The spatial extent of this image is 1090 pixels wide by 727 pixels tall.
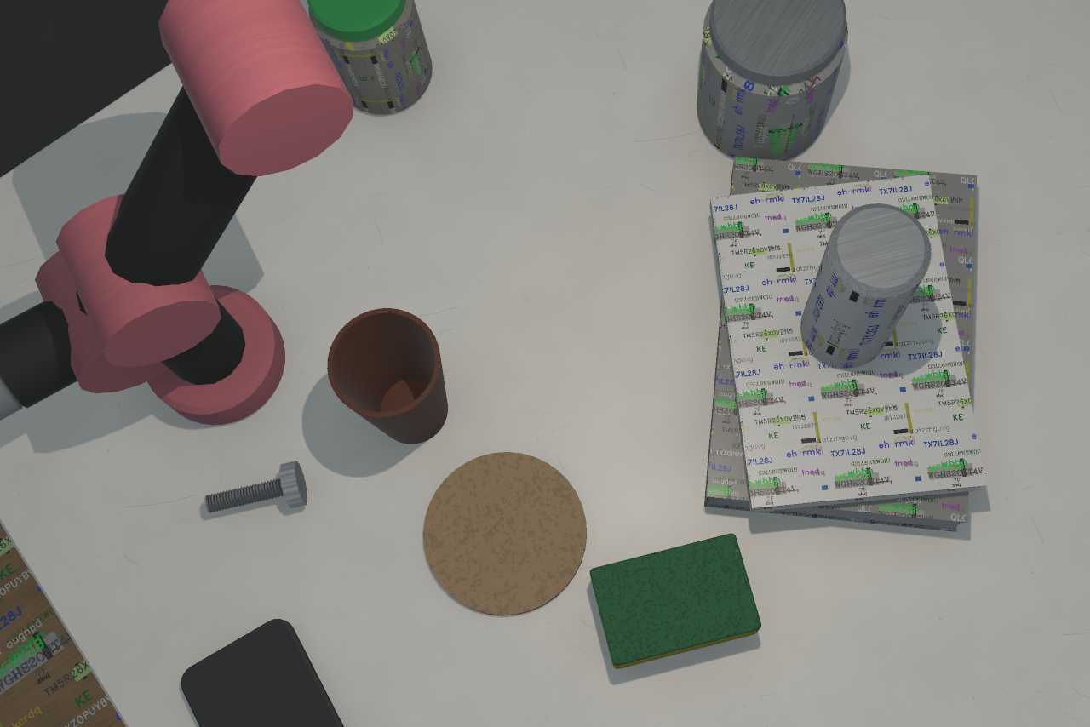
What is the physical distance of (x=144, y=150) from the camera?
0.95 m

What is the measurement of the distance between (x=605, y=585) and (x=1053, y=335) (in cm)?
33.3

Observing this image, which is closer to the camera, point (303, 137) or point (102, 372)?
point (303, 137)

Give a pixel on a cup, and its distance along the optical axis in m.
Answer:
(390, 374), 0.867 m

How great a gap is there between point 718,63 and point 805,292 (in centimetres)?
15.1

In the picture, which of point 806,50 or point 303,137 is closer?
point 303,137

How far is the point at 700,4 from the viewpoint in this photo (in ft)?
3.13

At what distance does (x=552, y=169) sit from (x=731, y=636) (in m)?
0.34

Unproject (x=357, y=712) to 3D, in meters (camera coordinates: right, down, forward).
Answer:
(-0.115, 0.214, 0.826)

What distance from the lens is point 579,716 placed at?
0.82 metres

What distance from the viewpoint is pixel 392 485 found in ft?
2.84

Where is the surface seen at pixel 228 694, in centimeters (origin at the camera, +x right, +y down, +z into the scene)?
(-19.4, 20.3, 82.6)

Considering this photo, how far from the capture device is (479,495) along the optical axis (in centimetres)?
85.6

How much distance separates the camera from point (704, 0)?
37.59 inches

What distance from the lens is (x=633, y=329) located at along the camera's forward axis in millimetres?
886

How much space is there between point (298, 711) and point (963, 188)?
1.744 feet

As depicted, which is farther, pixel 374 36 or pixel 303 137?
pixel 374 36

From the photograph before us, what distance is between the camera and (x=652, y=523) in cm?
84.8

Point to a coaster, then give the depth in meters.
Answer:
[505, 534], 0.848 meters
